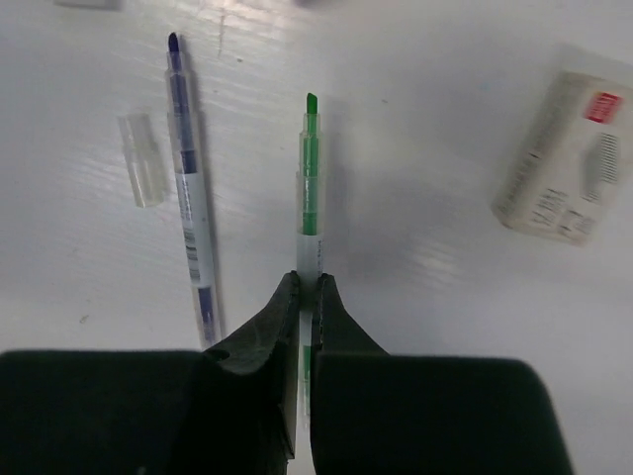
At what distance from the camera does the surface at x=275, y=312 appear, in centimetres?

Roughly 10.4 centimetres

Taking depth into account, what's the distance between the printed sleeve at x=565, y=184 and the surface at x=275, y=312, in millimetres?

Roughly 106 millimetres

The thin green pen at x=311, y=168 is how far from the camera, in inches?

Roughly 5.2 inches

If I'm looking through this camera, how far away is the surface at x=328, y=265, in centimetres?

Roughly 16.3 centimetres

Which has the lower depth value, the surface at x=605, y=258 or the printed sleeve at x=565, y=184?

The printed sleeve at x=565, y=184

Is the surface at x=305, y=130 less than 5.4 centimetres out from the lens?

Nope

